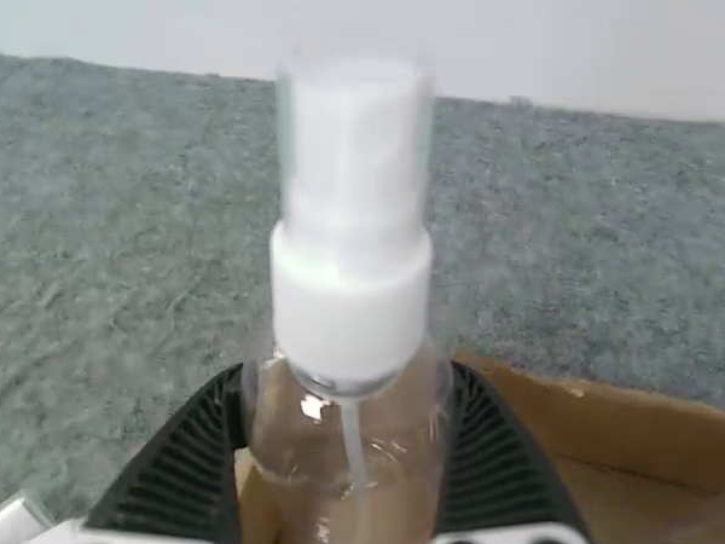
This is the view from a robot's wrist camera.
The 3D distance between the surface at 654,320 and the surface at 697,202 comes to 8.4 cm.
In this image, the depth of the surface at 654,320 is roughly 23.8 cm.
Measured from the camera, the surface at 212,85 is 34.7 cm away.
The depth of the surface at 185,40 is 33.4 cm.
